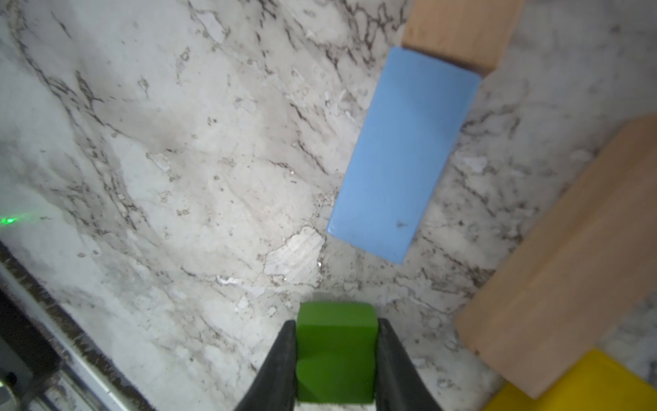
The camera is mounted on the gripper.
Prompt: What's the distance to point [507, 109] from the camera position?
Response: approximately 0.081 m

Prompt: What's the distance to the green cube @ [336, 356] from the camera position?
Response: approximately 0.079 m

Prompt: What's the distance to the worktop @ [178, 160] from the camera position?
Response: approximately 0.104 m

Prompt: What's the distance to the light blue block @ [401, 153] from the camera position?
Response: approximately 0.074 m

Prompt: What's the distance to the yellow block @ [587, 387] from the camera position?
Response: approximately 0.076 m

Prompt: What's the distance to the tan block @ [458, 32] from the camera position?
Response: approximately 0.068 m

